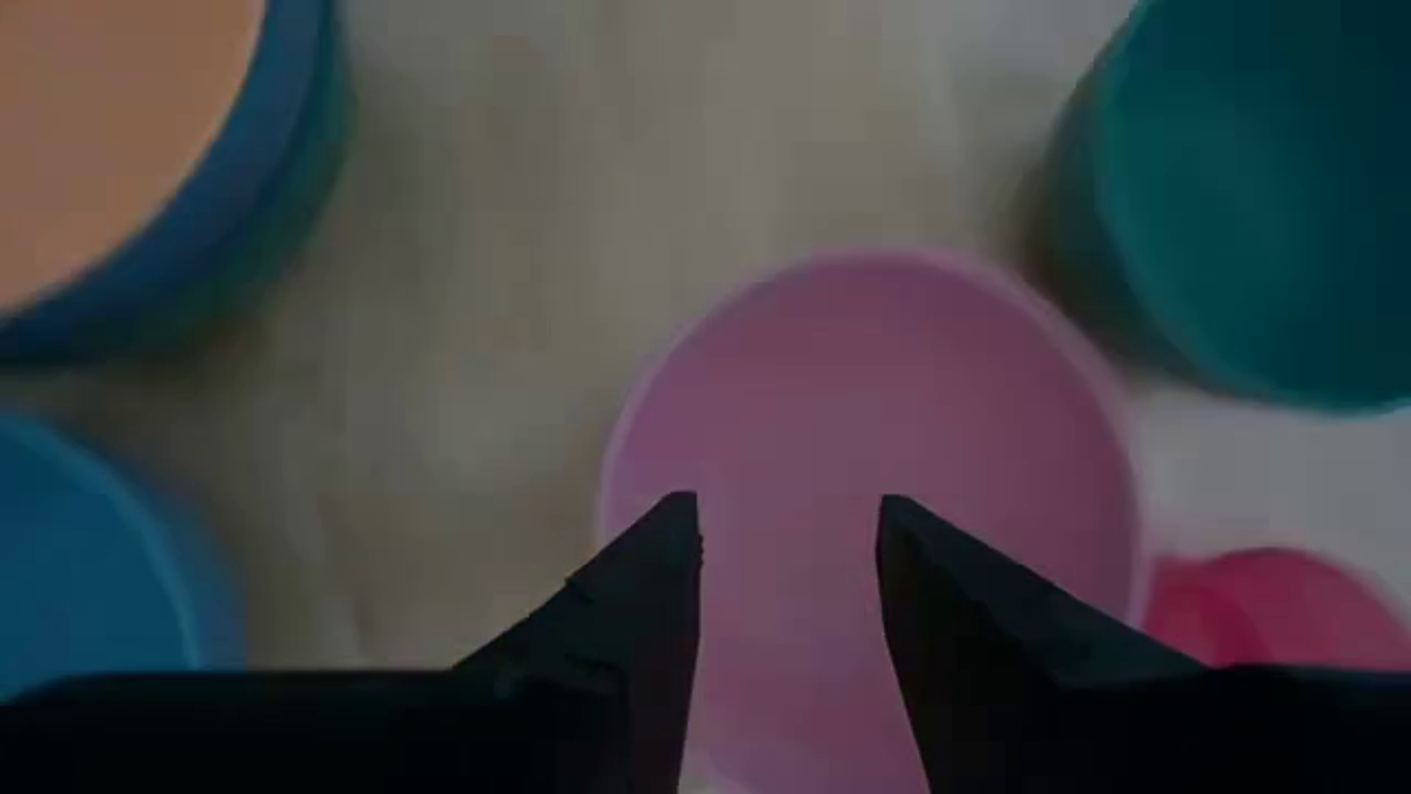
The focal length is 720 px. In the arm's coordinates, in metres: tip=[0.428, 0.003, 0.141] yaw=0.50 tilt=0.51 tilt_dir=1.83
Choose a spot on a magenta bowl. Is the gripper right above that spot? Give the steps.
Magenta bowl: at (885, 376)
Where the gripper would land: (688, 508)
Gap right in the image ≈ 0.062 m
Gap up in the image ≈ 0.044 m
Image right, in the arm's axes = (cos(yaw), sin(yaw)) = (cos(0.50), sin(0.50)) = (0.878, 0.479)
Image up, in the arm's axes = (-sin(yaw), cos(yaw)) = (-0.479, 0.878)
Move = gap right * image right + gap up * image up = 0.062 * (0.878, 0.479) + 0.044 * (-0.479, 0.878) = (0.033, 0.068) m
New position = tip + move = (0.428, 0.003) + (0.033, 0.068) = (0.461, 0.071) m
Distance to move = sqrt(0.033^2 + 0.068^2) = 0.076 m
Lined up (within 0.02 m)? 0.076 >= 0.02, so no
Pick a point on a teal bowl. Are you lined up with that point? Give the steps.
Teal bowl: at (1226, 212)
Where the gripper would land: (688, 508)
Gap right in the image ≈ 0.204 m
Gap up in the image ≈ 0.113 m
Image right, in the arm's axes = (cos(yaw), sin(yaw)) = (cos(0.50), sin(0.50)) = (0.878, 0.479)
Image up, in the arm's axes = (-sin(yaw), cos(yaw)) = (-0.479, 0.878)
Move = gap right * image right + gap up * image up = 0.204 * (0.878, 0.479) + 0.113 * (-0.479, 0.878) = (0.125, 0.197) m
New position = tip + move = (0.428, 0.003) + (0.125, 0.197) = (0.553, 0.200) m
Distance to move = sqrt(0.125^2 + 0.197^2) = 0.233 m
Lined up (within 0.02 m)? 0.233 >= 0.02, so no
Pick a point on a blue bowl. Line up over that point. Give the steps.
Blue bowl: at (120, 605)
Where the gripper would land: (688, 508)
Gap right in the image ≈ -0.177 m
Gap up in the image ≈ -0.031 m
Image right, in the arm's axes = (cos(yaw), sin(yaw)) = (cos(0.50), sin(0.50)) = (0.878, 0.479)
Image up, in the arm's axes = (-sin(yaw), cos(yaw)) = (-0.479, 0.878)
Move = gap right * image right + gap up * image up = -0.177 * (0.878, 0.479) + (-0.031) * (-0.479, 0.878) = (-0.141, -0.112) m
New position = tip + move = (0.428, 0.003) + (-0.141, -0.112) = (0.287, -0.109) m
Distance to move = sqrt((-0.141)^2 + (-0.112)^2) = 0.180 m
Lined up before moving (within 0.02 m)? 0.180 >= 0.02, so no
